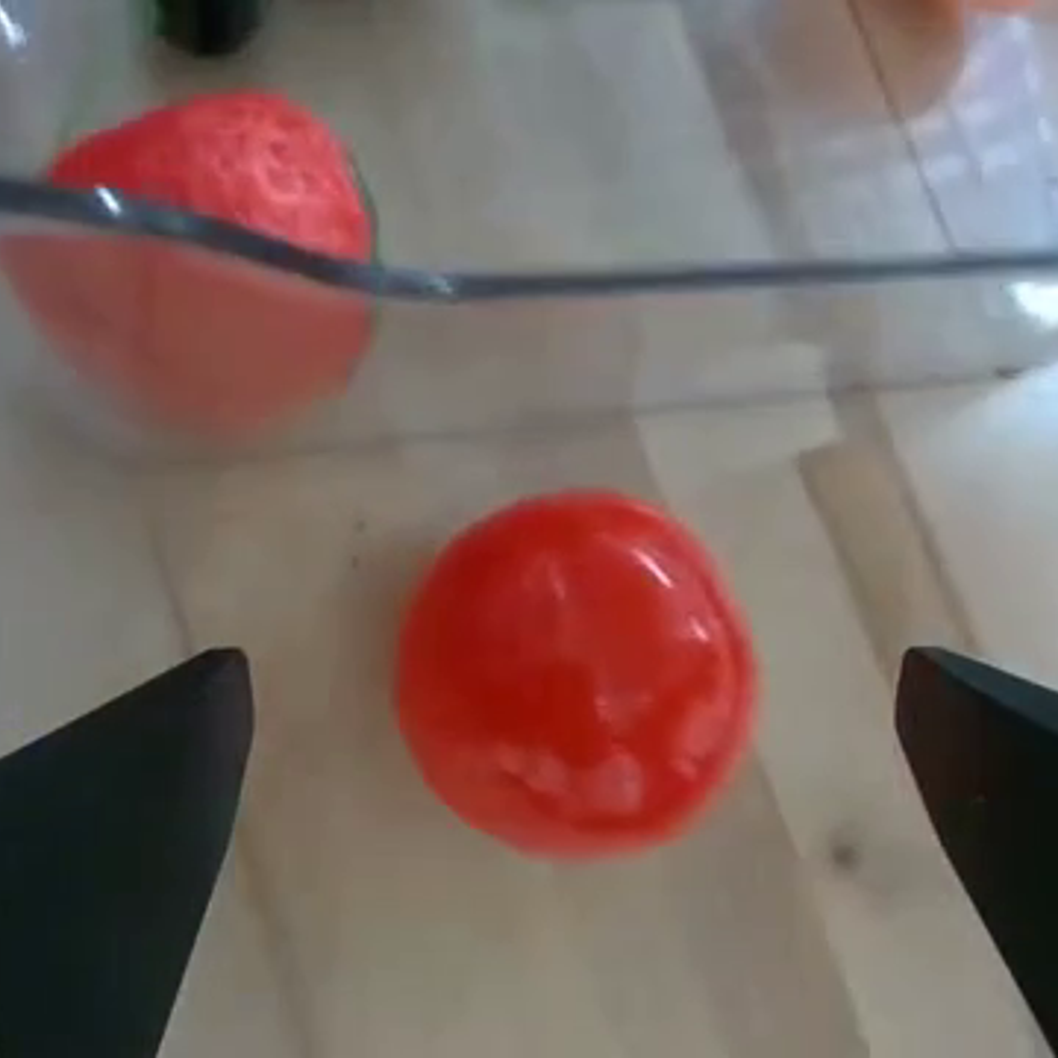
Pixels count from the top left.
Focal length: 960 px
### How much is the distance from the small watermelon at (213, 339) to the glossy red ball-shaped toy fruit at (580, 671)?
About 6.6 centimeters

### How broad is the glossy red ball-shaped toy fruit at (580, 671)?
About 5.1 centimeters

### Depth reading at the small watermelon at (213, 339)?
About 12.6 centimeters

